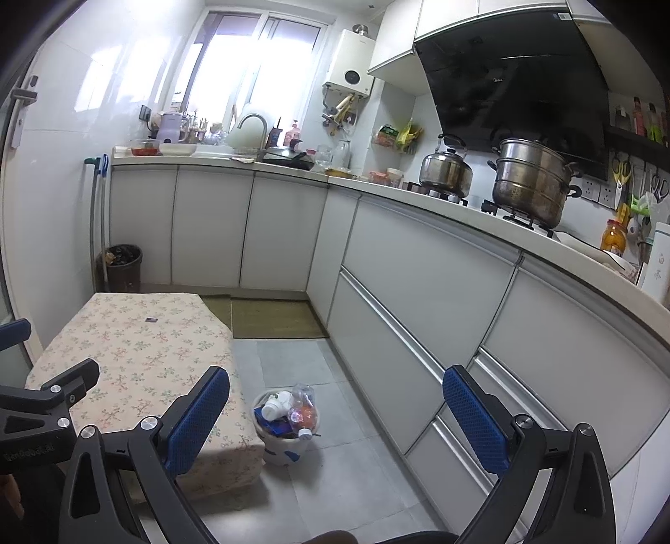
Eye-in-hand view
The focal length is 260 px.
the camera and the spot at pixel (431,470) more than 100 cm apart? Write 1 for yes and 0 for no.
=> 0
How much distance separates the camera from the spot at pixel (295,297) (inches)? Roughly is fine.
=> That's 61 in.
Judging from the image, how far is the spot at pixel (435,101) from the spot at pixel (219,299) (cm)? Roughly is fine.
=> 160 cm or so.
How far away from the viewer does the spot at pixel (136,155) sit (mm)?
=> Around 885 mm.
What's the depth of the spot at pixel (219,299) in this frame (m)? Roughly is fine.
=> 1.37 m from the camera.
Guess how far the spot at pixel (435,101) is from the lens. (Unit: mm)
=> It's about 974 mm away.
